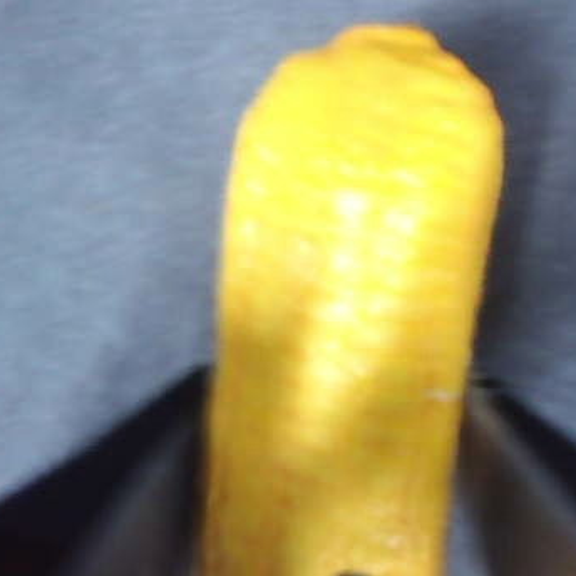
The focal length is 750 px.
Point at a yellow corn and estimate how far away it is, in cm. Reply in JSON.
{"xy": [365, 174], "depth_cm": 9.6}
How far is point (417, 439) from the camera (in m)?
0.10
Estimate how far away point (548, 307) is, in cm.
13.9
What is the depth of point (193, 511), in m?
0.11
